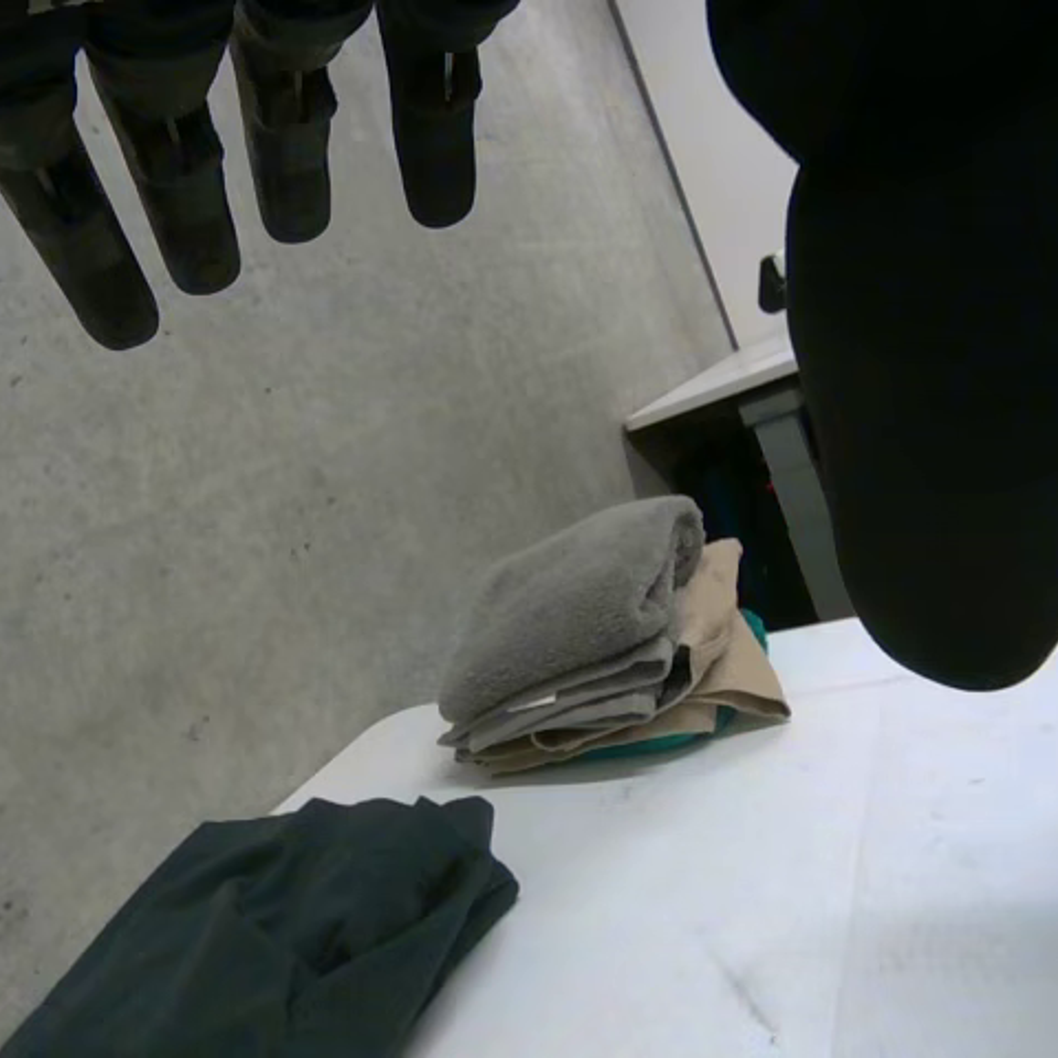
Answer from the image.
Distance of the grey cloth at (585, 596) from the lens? 585 mm
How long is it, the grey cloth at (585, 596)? 209 mm
